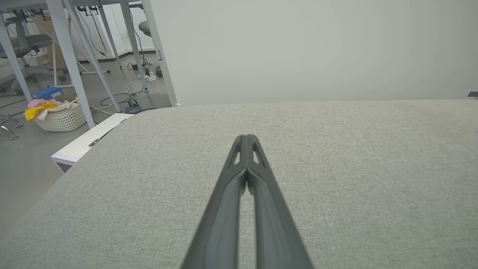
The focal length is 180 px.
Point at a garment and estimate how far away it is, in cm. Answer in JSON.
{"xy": [45, 107], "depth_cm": 106.4}
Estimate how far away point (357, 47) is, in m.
0.579
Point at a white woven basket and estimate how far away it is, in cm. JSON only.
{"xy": [64, 120], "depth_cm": 106.3}
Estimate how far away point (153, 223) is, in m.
0.221
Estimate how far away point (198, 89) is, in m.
0.730
